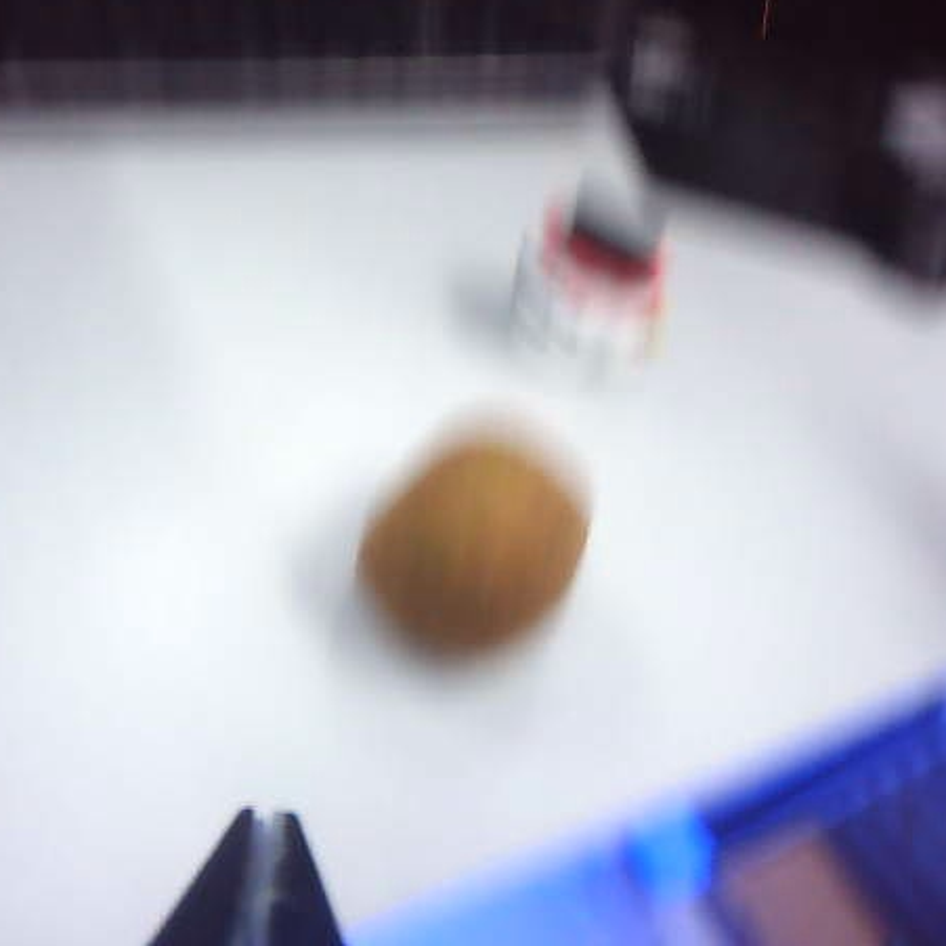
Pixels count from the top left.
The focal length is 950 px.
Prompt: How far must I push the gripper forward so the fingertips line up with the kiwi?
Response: 11.9 cm

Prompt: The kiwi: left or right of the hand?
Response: right

